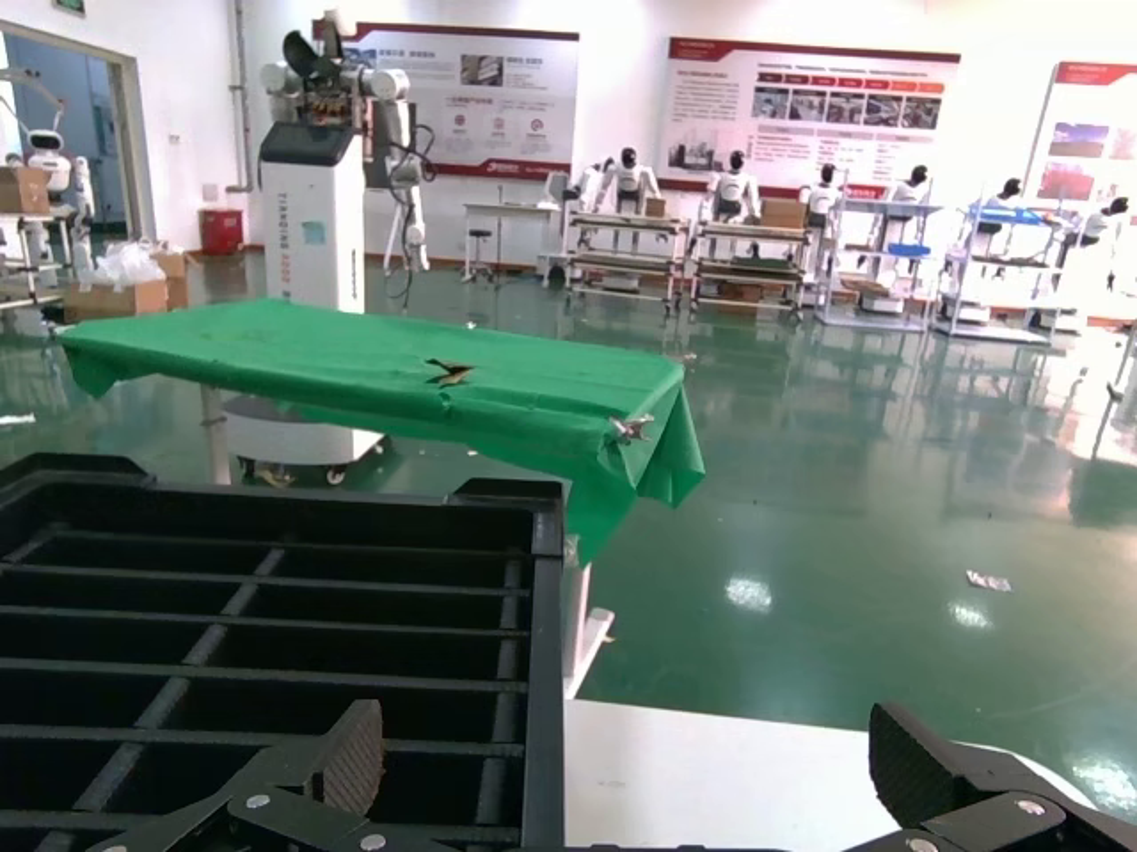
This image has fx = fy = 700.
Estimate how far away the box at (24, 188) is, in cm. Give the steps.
Physical size ≈ 27.3 cm
Opposite edges: (24, 167), (24, 213)
Size in the image = 213 - 167 = 46 px
Distance from the camera = focal length · physical size / size in the image = 700 · 27.3 / 46 = 415.4 cm
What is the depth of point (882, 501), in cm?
271.5
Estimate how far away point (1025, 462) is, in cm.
322.9
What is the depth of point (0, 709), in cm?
31.4
